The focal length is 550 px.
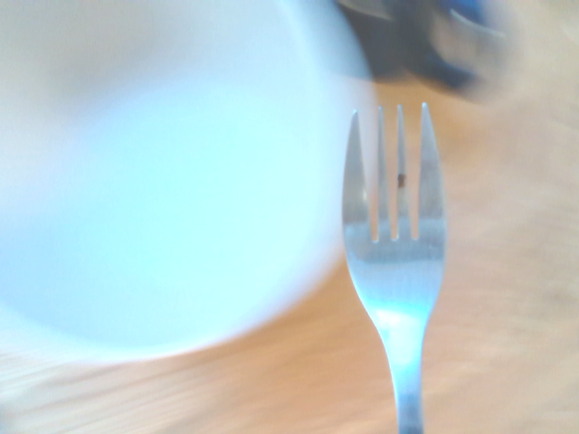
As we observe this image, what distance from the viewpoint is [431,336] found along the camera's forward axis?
0.985 feet

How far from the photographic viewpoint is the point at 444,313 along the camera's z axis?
303mm

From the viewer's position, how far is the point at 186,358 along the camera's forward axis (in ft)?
0.890

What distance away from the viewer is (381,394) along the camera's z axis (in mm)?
289

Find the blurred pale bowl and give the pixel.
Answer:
(173, 181)

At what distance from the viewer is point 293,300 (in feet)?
0.922

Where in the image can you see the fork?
[395,262]
